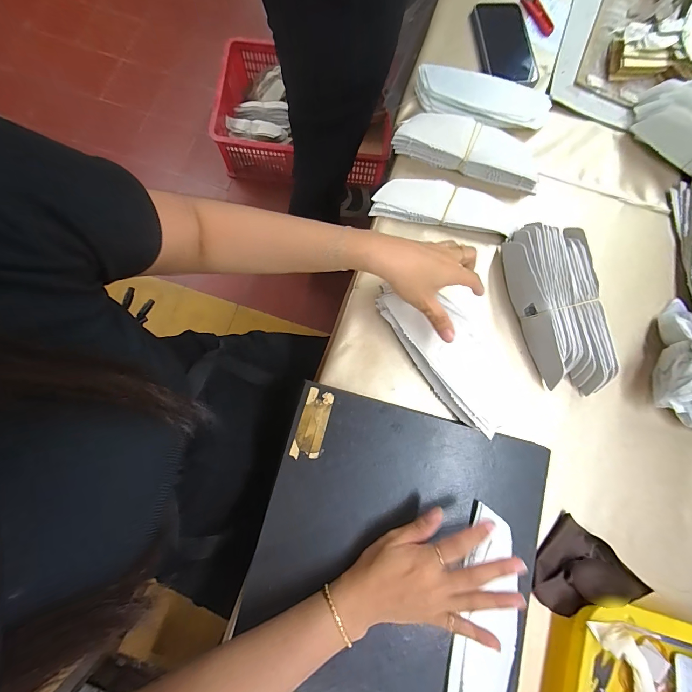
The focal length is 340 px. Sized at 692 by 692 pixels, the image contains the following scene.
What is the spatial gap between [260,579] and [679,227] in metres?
0.72

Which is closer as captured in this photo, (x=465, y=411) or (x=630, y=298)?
(x=465, y=411)

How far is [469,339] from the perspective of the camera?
0.42 m

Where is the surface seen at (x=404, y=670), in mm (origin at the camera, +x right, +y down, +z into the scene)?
(61, 339, 352)

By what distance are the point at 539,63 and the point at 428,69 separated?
7.45 inches

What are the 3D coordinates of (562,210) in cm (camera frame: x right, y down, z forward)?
(31.8, -19.8, 49.4)

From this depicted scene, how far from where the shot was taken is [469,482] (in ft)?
1.28

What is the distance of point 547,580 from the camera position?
0.39m

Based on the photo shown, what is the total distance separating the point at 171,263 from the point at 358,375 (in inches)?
9.50

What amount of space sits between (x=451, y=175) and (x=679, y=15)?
0.42 meters

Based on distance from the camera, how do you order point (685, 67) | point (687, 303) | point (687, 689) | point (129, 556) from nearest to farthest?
1. point (129, 556)
2. point (687, 689)
3. point (687, 303)
4. point (685, 67)

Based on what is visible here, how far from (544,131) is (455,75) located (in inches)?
6.27

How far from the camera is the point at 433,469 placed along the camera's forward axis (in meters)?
0.39

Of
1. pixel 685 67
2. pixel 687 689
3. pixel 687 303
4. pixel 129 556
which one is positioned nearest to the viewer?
pixel 129 556

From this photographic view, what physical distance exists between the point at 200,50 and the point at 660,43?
56.95 inches

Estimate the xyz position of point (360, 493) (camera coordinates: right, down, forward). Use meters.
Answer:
(0.016, 0.168, 0.384)

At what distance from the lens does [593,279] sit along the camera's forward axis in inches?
16.17

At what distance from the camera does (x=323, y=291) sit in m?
1.18

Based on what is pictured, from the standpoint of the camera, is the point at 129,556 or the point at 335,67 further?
the point at 335,67

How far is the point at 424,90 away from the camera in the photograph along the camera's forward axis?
50.3cm

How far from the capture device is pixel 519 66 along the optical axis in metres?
0.54

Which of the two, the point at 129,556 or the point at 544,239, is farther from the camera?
the point at 544,239

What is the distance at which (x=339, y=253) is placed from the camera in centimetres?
32.7
